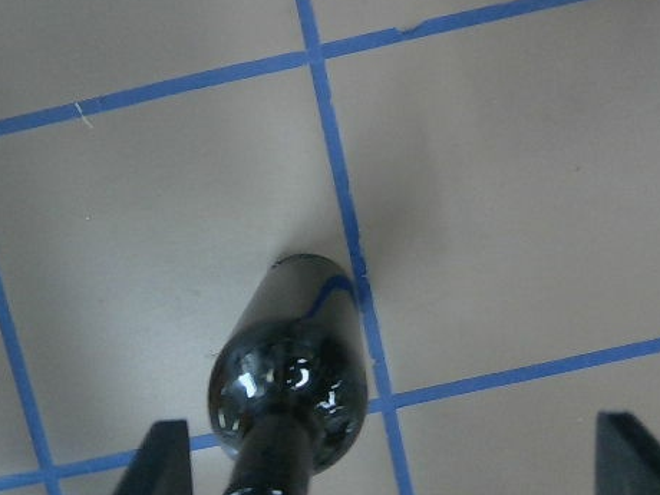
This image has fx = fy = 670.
Q1. does the tool need to go right to center on the bottle near (289, 385)
A1. No

Q2. How far in the gripper's pointing direction does the bottle near (289, 385) lie beyond the fingertips? Reply in plain English.
A2. Counting only the direction the gripper points, the bottle near (289, 385) is ahead of the jaw tips by 113 mm.

